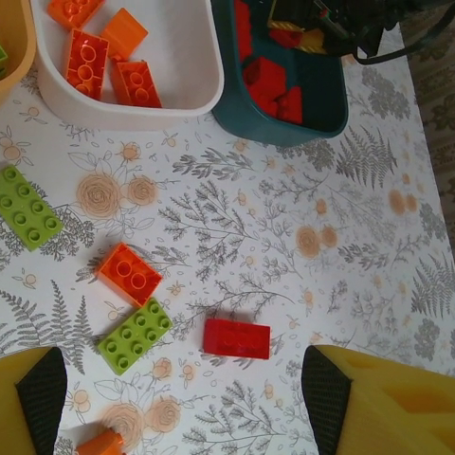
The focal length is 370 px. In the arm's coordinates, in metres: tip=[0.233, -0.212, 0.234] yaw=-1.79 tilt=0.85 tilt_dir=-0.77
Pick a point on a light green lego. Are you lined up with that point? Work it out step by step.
Light green lego: pixel (134, 336)
Where the gripper would land if lowered straight down: (32, 336)
Offset right in the picture ≈ 0.078 m
Offset up in the picture ≈ -0.002 m
Picture right, in the arm's axes = (cos(yaw), sin(yaw)) = (cos(-1.79), sin(-1.79)) = (-0.217, -0.976)
Picture up, in the arm's axes = (-sin(yaw), cos(yaw)) = (0.976, -0.217)
Move = offset right · picture right + offset up · picture up = 0.078 · (-0.217, -0.976) + (-0.002) · (0.976, -0.217) = (-0.019, -0.076) m
Goal = tip + move = (0.233, -0.212) + (-0.019, -0.076) = (0.214, -0.288) m
Distance to move = √((-0.019)² + (-0.076)²) = 0.078 m
Lined up (within 0.02 m)? 0.078 ≥ 0.02, so no
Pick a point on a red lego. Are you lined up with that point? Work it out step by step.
Red lego: pixel (233, 338)
Where the gripper would land if lowered straight down: (32, 336)
Offset right in the picture ≈ 0.170 m
Offset up in the picture ≈ -0.006 m
Picture right, in the arm's axes = (cos(yaw), sin(yaw)) = (cos(-1.79), sin(-1.79)) = (-0.217, -0.976)
Picture up, in the arm's axes = (-sin(yaw), cos(yaw)) = (0.976, -0.217)
Move = offset right · picture right + offset up · picture up = 0.170 · (-0.217, -0.976) + (-0.006) · (0.976, -0.217) = (-0.043, -0.165) m
Goal = tip + move = (0.233, -0.212) + (-0.043, -0.165) = (0.190, -0.377) m
Distance to move = √((-0.043)² + (-0.165)²) = 0.171 m
Lined up (within 0.02 m)? 0.171 ≥ 0.02, so no
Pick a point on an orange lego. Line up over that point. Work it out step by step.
Orange lego: pixel (128, 275)
Where the gripper would land if lowered straight down: (32, 336)
Offset right in the picture ≈ 0.066 m
Offset up in the picture ≈ 0.047 m
Picture right, in the arm's axes = (cos(yaw), sin(yaw)) = (cos(-1.79), sin(-1.79)) = (-0.217, -0.976)
Picture up, in the arm's axes = (-sin(yaw), cos(yaw)) = (0.976, -0.217)
Move = offset right · picture right + offset up · picture up = 0.066 · (-0.217, -0.976) + 0.047 · (0.976, -0.217) = (0.032, -0.075) m
Goal = tip + move = (0.233, -0.212) + (0.032, -0.075) = (0.265, -0.287) m
Distance to move = √(0.032² + (-0.075)²) = 0.082 m
Lined up already (within 0.02 m)? 0.082 ≥ 0.02, so no
